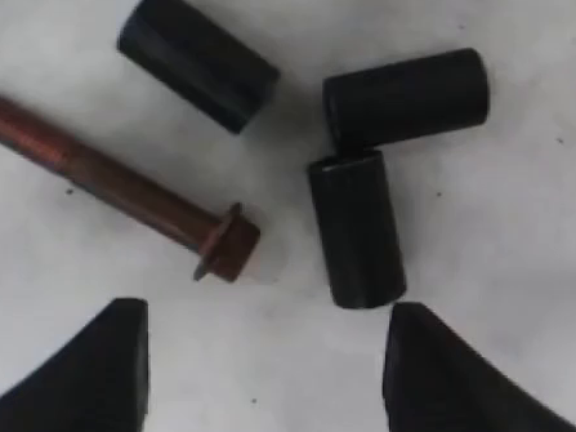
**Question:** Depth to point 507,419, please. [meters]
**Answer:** 0.080 meters

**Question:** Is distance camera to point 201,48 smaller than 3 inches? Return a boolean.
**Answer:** false

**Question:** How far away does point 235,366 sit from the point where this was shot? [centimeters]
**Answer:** 16.8 centimeters

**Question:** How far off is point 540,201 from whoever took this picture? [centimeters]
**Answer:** 16.2 centimeters

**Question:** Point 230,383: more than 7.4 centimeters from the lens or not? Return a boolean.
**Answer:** true

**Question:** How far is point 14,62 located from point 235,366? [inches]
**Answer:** 3.7 inches

